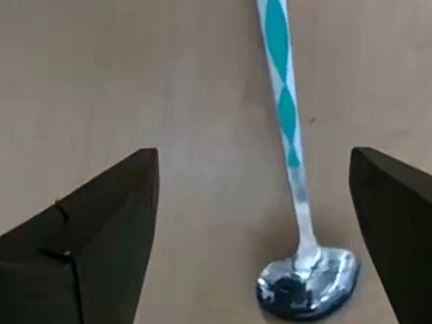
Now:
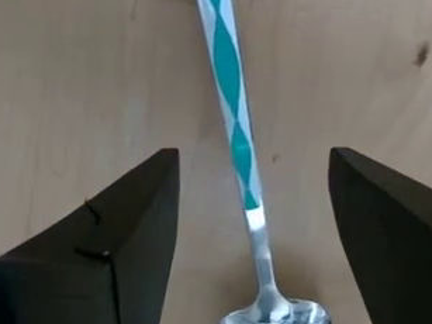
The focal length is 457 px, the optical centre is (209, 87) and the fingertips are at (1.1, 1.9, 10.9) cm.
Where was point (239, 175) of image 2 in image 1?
[284, 135]
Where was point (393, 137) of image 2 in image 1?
[420, 99]
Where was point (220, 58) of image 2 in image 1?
[272, 27]
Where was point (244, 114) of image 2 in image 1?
[291, 80]
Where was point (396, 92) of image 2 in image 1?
[423, 59]
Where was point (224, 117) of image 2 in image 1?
[272, 82]
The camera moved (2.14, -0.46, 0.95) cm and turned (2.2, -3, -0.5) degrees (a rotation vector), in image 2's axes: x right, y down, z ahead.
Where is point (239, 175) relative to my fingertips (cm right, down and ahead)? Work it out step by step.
Match in image 1: (284, 135)
Lens distortion: small
With the camera's turn undone = (284, 135) rotated by (-2.2, 3, 0.5) degrees = (309, 154)
Disparity in x = 309 - 239 = 70 px
Pixels from centre = 309 - 209 = 100 px
Depth = (focal length * move right - pixels from centre * move ahead) / disparity = (457 * 2.14 - 100 * 0.95) / 70 = (977.98 - 95) / 70 = 882.98 / 70 = 12.6 cm
Right of the camera = (x - centre x) * depth / focal length = (239 - 209) * 12.6 / 457 = 0.8 cm
Down from the camera = (y - centre y) * depth / focal length = (175 - 87) * 12.6 / 457 = 2.4 cm
From the fingertips = (right, down, depth) - fingertips = (0.8, 2.4, 12.6) - (1.1, 1.9, 10.9) = (-0.3, 0.5, 1.7) cm
Would the fingertips close on that exact spot? maybe
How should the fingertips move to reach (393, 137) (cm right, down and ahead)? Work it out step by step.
Match in image 1: (420, 99)
Lens distortion: small
With the camera's turn undone = (420, 99) rotated by (-2.2, 3, 0.5) degrees = (450, 119)
Disparity in x = 450 - 393 = 57 px
Pixels from centre = 450 - 209 = 241 px
Depth = (focal length * move right - pixels from centre * move ahead) / disparity = (457 * 2.14 - 241 * 0.95) / 57 = (977.98 - 228.95) / 57 = 749.03 / 57 = 13.1 cm
Right of the camera = (x - centre x) * depth / focal length = (393 - 209) * 13.1 / 457 = 5.3 cm
Down from the camera = (y - centre y) * depth / focal length = (137 - 87) * 13.1 / 457 = 1.4 cm
From the fingertips = (right, down, depth) - fingertips = (5.3, 1.4, 13.1) - (1.1, 1.9, 10.9) = (4.2, -0.5, 2.2) cm
Would the fingertips close on that exact spot? no
